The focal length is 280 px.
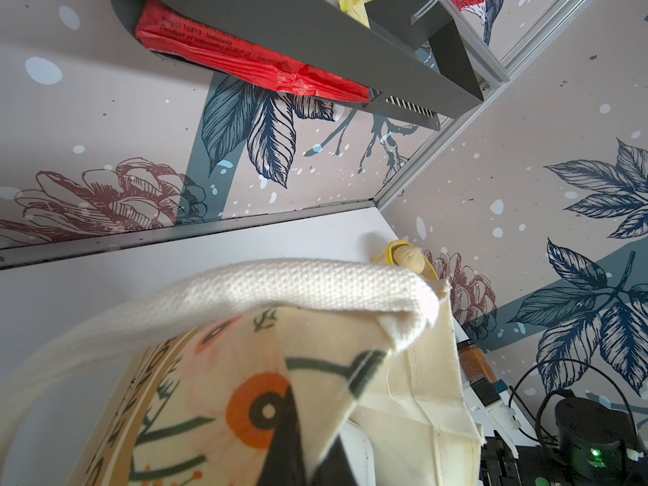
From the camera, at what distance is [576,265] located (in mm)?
671

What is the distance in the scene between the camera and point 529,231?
715mm

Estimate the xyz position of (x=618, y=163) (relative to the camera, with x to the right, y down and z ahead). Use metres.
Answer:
(0.584, -0.150, 0.600)

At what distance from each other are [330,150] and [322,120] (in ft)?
0.31

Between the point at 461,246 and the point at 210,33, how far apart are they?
0.82m

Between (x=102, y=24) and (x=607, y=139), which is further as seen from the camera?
(x=607, y=139)

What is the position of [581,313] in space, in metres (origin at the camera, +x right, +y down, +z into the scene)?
(0.578, 0.149, 0.682)

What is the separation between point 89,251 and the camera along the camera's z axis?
0.36m

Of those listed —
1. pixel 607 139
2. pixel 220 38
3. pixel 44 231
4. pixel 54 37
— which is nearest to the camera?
pixel 220 38

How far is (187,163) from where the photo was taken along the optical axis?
393 mm

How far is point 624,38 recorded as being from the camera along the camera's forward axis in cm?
56.7

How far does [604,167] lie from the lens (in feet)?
2.01

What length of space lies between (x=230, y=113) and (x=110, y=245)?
25.1cm

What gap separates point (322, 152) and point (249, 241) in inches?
9.02

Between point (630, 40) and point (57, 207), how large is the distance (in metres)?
0.99

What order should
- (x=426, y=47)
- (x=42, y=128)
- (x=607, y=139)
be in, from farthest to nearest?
1. (x=607, y=139)
2. (x=426, y=47)
3. (x=42, y=128)

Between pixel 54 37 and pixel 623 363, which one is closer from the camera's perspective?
pixel 54 37

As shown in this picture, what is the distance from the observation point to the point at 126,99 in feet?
0.92

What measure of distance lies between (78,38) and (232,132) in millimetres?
193

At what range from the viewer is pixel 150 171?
14.35 inches

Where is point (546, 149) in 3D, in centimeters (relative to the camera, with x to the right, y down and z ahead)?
(49.8, -19.9, 66.7)

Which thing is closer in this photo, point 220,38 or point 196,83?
point 220,38

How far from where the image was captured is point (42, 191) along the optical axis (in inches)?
11.65
